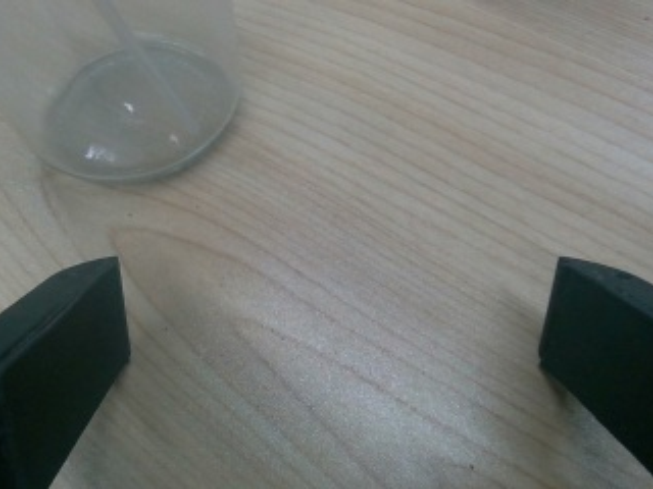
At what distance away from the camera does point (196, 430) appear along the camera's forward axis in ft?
0.294

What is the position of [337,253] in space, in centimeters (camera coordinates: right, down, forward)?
(0.3, 0.2, 11.0)

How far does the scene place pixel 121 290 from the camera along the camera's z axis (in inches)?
3.09

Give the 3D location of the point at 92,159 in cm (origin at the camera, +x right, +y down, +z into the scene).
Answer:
(-6.4, -2.3, 11.6)

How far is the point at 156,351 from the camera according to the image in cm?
9.6

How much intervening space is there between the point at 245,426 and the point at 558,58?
0.143 metres

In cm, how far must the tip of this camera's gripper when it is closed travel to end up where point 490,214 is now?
4.4

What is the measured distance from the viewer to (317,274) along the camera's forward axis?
0.107 m

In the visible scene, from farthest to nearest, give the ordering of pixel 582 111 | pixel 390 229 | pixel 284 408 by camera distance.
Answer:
pixel 582 111 > pixel 390 229 > pixel 284 408

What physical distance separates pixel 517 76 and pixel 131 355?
135 millimetres

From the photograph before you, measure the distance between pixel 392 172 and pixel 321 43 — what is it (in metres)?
0.054

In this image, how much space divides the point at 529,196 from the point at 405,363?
5.7 centimetres

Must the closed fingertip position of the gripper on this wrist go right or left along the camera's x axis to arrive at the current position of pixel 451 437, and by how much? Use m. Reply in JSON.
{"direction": "right", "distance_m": 0.025}

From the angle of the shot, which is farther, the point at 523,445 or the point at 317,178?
the point at 317,178

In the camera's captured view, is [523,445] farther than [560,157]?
No

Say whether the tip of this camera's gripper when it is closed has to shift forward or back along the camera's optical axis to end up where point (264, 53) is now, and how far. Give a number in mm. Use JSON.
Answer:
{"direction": "forward", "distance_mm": 27}

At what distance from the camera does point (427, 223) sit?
0.115 meters

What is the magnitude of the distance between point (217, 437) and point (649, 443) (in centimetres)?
7.4

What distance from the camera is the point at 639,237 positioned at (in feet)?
0.383

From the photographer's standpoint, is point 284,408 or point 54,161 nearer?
point 284,408

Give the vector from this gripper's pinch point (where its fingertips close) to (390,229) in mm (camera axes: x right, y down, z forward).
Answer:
(15, -10, 1)

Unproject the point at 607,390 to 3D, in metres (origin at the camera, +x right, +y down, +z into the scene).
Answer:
(0.045, 0.024, 0.075)

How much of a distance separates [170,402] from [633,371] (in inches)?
3.29

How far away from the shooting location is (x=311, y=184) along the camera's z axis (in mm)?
119

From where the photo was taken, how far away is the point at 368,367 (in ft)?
0.321

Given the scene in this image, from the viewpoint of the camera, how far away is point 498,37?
148mm

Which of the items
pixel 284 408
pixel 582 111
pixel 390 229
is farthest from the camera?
pixel 582 111
